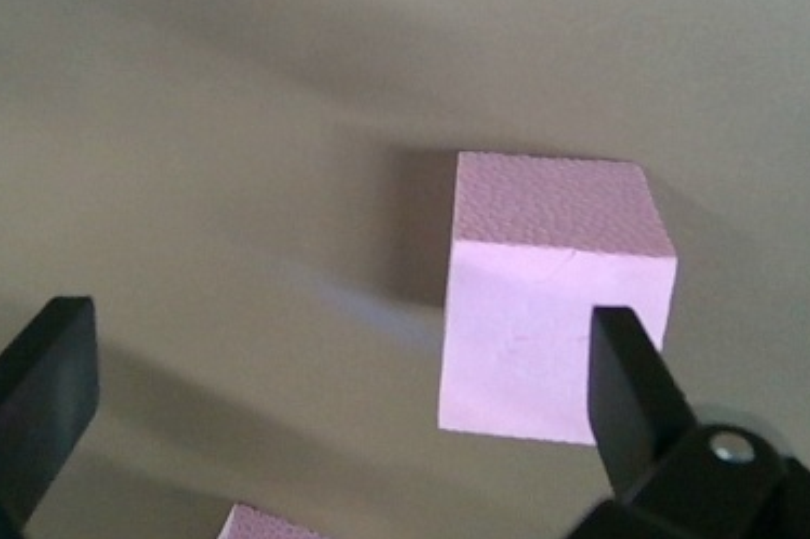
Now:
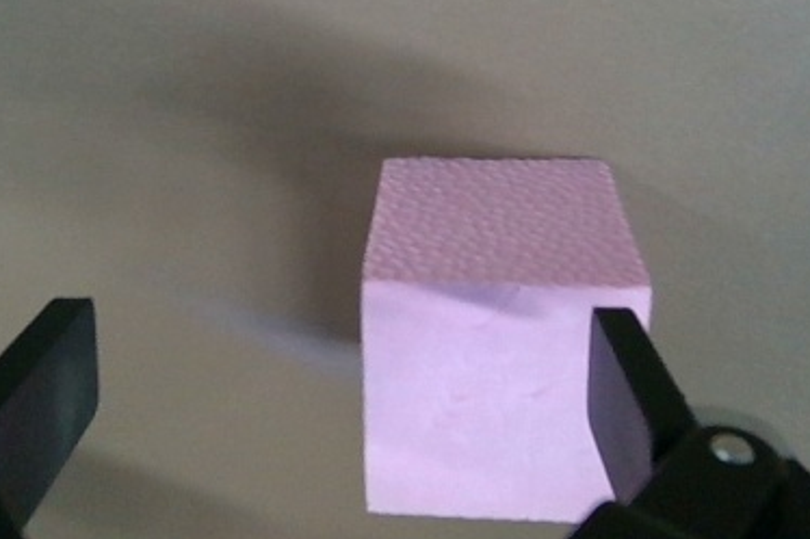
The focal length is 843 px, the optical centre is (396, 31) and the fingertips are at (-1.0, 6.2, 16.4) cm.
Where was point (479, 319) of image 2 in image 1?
[541, 276]
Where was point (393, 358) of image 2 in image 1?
[470, 303]
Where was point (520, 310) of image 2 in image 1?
[574, 271]
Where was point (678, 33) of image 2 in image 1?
[705, 64]
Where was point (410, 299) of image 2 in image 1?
[488, 257]
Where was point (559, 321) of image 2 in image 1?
[604, 282]
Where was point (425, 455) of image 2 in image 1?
[489, 384]
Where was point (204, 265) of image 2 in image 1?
[300, 231]
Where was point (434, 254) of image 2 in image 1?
[507, 224]
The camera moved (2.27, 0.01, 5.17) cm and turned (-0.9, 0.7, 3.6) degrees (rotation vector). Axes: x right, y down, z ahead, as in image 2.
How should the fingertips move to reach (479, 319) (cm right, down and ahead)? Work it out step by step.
In image 1: (541, 276)
Lens distortion: small
Without the rotation = (541, 276) rotated by (0.9, -0.7, -3.6) degrees = (544, 252)
Shift in y = 252 - 319 = -67 px
Pixels from centre = 252 - 31 = 221 px
Depth = (focal length * move down - pixels from centre * move ahead) / shift = (843 * 0.01 - 221 * 5.17) / (-67) = (8.43 - 1142.57) / (-67) = -1134.14 / (-67) = 16.9 cm
Right of the camera = (x - centre x) * depth / focal length = (479 - 396) * 16.9 / 843 = 1.7 cm
Down from the camera = (y - centre y) * depth / focal length = (319 - 31) * 16.9 / 843 = 5.8 cm
From the fingertips = (right, down, depth) - fingertips = (1.7, 5.8, 16.9) - (-1.0, 6.2, 16.4) = (2.7, -0.4, 0.5) cm
Between the fingers? maybe
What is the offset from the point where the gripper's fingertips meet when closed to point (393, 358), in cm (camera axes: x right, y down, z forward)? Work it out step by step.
In image 1: (470, 303)
Lens distortion: small
Without the rotation = (470, 303) rotated by (0.9, -0.7, -3.6) degrees = (476, 283)
Shift in x = 476 - 393 = 83 px
Pixels from centre = 476 - 396 = 80 px
Depth = (focal length * move right - pixels from centre * move ahead) / shift = (843 * 2.27 - 80 * 5.17) / 83 = (1913.61 - 413.6) / 83 = 1500.01 / 83 = 18.1 cm
Right of the camera = (x - centre x) * depth / focal length = (393 - 396) * 18.1 / 843 = -0.1 cm
Down from the camera = (y - centre y) * depth / focal length = (358 - 31) * 18.1 / 843 = 7.0 cm
From the fingertips = (right, down, depth) - fingertips = (-0.1, 7.0, 18.1) - (-1.0, 6.2, 16.4) = (0.9, 0.8, 1.7) cm
Between the fingers? no
